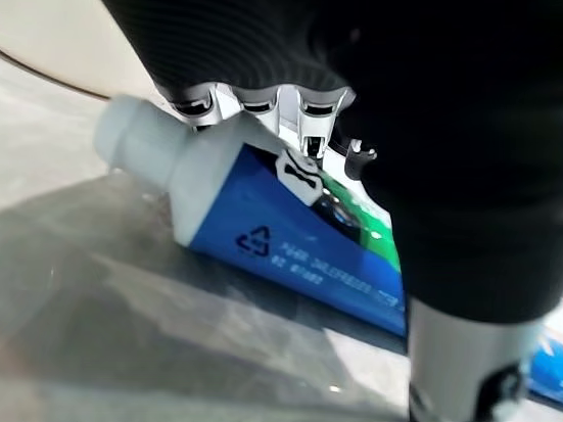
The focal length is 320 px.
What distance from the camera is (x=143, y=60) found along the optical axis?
0.09 m

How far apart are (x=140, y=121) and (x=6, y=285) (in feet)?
0.24

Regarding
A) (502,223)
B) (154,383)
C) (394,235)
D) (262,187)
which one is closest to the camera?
(502,223)

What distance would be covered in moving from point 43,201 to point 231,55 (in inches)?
4.56

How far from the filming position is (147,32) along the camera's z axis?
0.08 metres

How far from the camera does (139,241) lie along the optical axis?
15.0 cm

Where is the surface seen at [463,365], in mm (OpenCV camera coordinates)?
(40, 34, 68)

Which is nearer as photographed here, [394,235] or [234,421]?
[394,235]

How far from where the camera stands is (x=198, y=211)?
13.7cm

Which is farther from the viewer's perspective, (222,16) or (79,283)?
(79,283)

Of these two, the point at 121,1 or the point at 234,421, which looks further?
the point at 234,421

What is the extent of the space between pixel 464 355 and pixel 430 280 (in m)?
0.02

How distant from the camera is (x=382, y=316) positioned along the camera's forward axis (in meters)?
0.15

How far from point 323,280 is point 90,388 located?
93 mm

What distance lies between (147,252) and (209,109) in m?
0.07

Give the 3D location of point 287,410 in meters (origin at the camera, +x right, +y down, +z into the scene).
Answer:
(0.002, 0.074, 0.115)

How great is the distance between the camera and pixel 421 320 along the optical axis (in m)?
0.07

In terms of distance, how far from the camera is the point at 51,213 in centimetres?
14.2

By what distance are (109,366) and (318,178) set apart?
4.24 inches

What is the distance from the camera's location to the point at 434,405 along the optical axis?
0.08 metres

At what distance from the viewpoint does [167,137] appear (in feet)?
0.43

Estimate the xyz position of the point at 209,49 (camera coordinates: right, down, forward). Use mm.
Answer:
(-17, -39, 80)

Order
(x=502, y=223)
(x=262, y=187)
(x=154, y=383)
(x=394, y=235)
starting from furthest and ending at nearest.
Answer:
(x=262, y=187)
(x=154, y=383)
(x=394, y=235)
(x=502, y=223)
